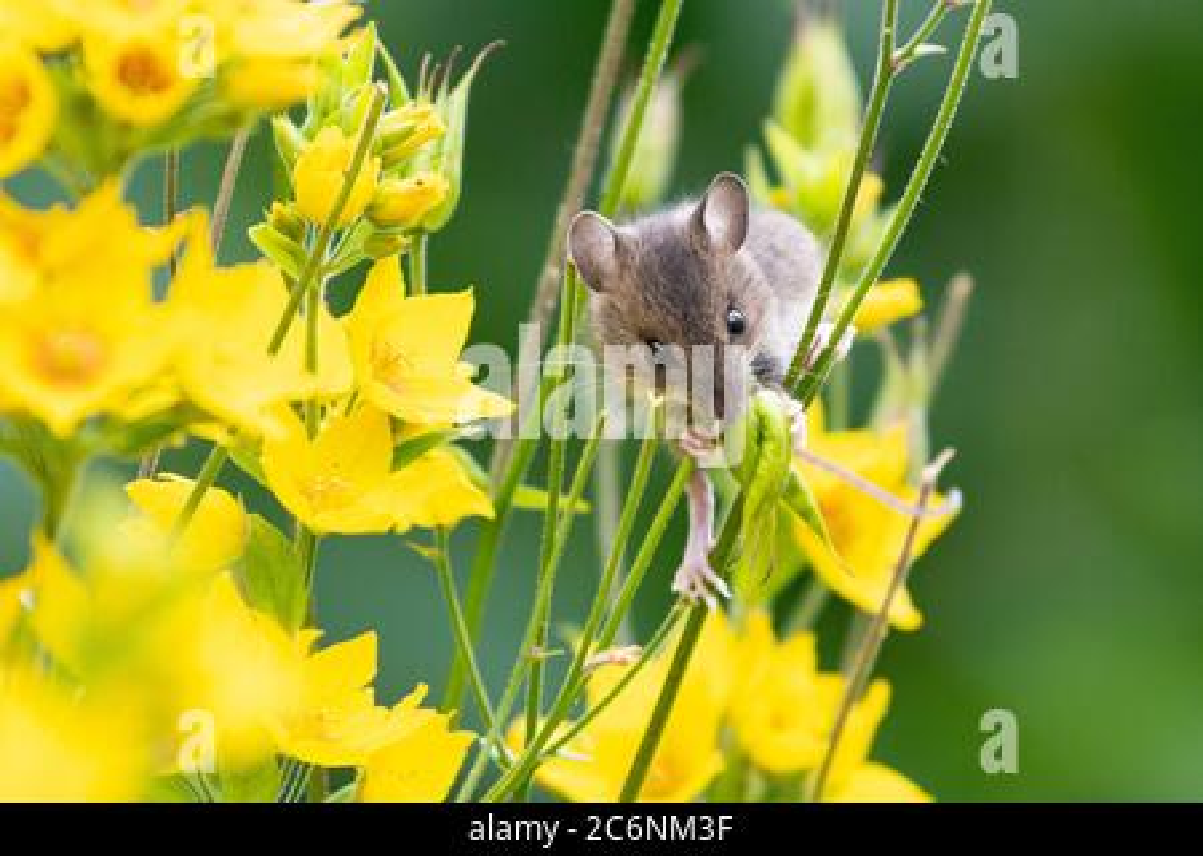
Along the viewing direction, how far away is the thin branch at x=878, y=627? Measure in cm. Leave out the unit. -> 47.5
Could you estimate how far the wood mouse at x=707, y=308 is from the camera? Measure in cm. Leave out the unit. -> 57.1
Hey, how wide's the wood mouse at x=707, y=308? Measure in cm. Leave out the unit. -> 3.6
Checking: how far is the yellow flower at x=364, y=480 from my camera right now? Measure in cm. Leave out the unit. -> 43.5
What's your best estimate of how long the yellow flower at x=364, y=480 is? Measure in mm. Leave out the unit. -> 29
